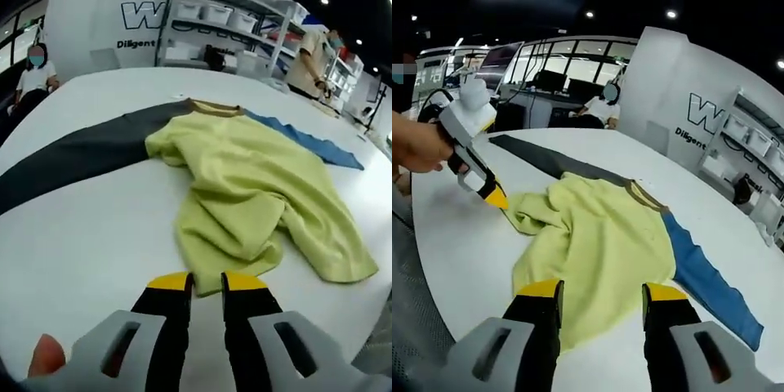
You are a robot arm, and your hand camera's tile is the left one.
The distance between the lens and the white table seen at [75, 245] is 0.12 metres.
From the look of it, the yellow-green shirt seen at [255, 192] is 0.17 metres from the camera.
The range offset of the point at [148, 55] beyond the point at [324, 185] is 1.50 metres.
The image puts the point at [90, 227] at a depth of 0.13 metres.
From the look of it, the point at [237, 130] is 0.28 metres from the camera.
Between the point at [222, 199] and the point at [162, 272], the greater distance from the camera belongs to the point at [222, 199].
